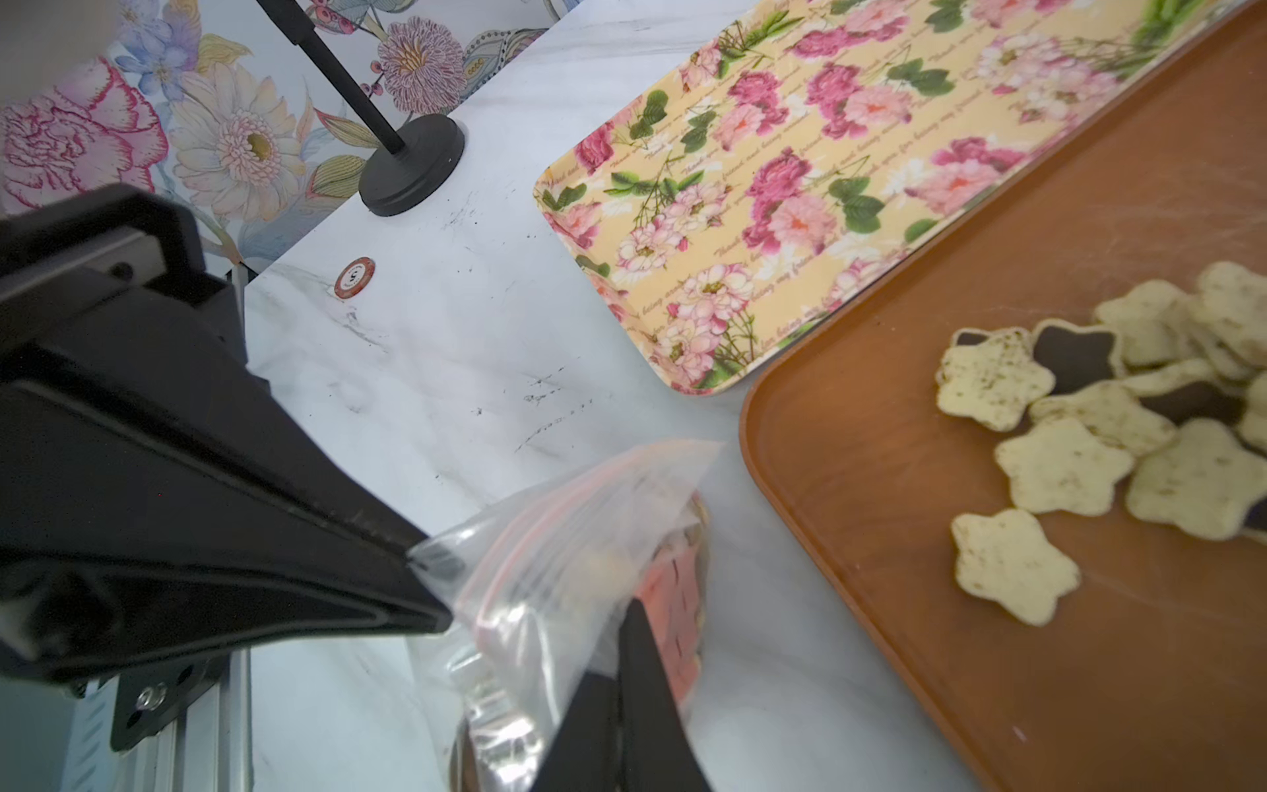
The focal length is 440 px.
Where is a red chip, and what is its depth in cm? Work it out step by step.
Position in the image: (354, 276)
Opposite edges: (336, 296), (372, 260)
Span in pixels = sqrt((372 - 336)^2 + (296 - 260)^2) = 51 px
True span ≈ 4.1 cm
Depth = focal length * true span / span in pixels = 440 * 4.1 / 51 = 35.4 cm
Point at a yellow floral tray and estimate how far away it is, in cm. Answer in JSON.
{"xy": [846, 119], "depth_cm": 24.9}
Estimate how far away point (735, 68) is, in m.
0.306
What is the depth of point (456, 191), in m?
0.379
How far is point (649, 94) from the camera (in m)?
0.317
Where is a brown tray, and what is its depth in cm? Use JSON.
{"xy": [1124, 697], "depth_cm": 12.1}
